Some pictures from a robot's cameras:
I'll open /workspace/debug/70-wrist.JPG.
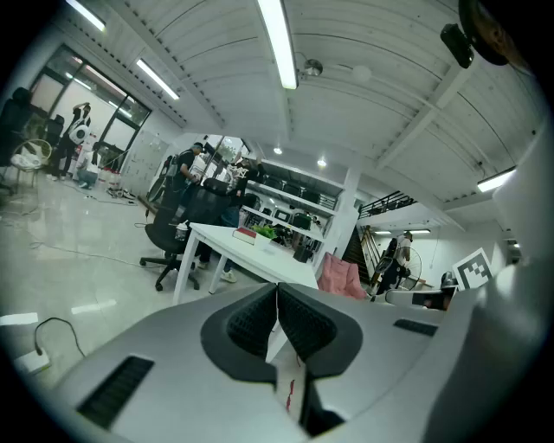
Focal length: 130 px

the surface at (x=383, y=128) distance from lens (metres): 1.49
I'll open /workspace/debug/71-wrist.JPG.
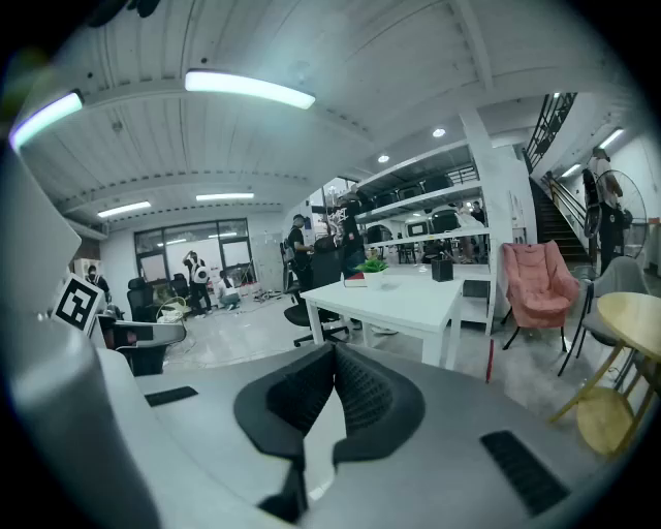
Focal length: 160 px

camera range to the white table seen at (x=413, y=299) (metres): 0.60
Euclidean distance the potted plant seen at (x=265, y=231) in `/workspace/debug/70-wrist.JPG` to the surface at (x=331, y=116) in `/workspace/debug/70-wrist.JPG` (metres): 2.31
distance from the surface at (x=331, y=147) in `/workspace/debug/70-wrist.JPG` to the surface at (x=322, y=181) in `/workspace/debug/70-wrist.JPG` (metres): 1.23
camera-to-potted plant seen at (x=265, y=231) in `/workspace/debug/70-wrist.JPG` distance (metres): 0.87
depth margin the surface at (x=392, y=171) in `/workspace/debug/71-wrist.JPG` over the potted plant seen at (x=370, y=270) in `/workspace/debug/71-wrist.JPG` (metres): 0.86
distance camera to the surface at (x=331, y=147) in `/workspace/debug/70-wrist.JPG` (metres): 2.55
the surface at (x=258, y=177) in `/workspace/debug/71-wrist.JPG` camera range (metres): 3.05
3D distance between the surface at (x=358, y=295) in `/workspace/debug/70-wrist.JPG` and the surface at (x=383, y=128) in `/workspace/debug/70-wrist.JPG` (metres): 2.60
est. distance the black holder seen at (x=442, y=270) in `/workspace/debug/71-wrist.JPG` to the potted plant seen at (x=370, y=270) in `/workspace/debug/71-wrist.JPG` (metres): 0.39
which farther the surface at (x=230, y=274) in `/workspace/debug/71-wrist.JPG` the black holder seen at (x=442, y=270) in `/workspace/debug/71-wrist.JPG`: surface at (x=230, y=274) in `/workspace/debug/71-wrist.JPG`
